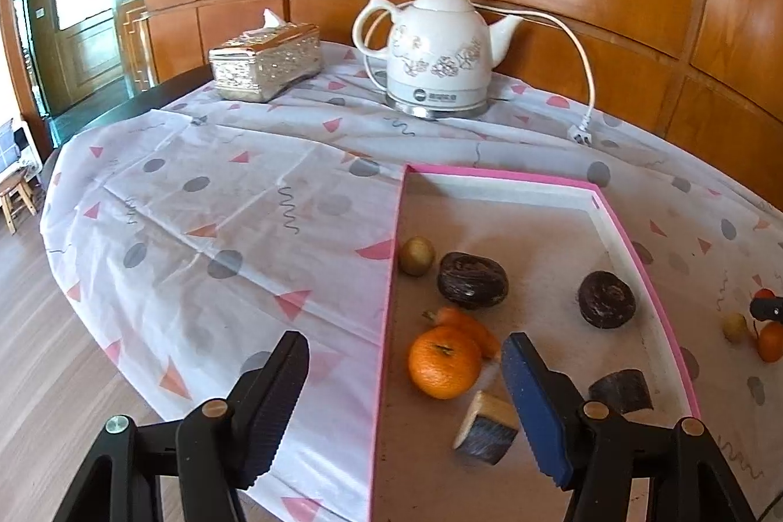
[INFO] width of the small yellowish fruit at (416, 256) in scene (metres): 0.025
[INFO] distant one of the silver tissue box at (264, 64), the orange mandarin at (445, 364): silver tissue box
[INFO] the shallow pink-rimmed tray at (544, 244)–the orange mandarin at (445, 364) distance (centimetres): 16.1
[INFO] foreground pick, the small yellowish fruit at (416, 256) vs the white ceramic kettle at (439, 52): small yellowish fruit
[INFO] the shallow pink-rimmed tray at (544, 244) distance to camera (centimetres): 28.1
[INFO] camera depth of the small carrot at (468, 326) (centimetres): 20.0
